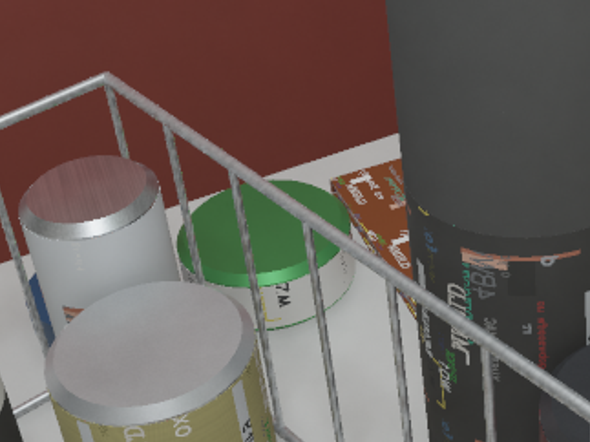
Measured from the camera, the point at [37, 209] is 51.4 cm away.
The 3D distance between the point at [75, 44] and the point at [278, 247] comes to 34.5 cm.
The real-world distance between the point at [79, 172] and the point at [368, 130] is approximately 54.7 cm.
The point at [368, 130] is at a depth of 105.7 cm.
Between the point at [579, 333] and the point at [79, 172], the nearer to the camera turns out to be the point at [579, 333].
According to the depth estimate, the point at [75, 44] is 92.7 cm from the camera.
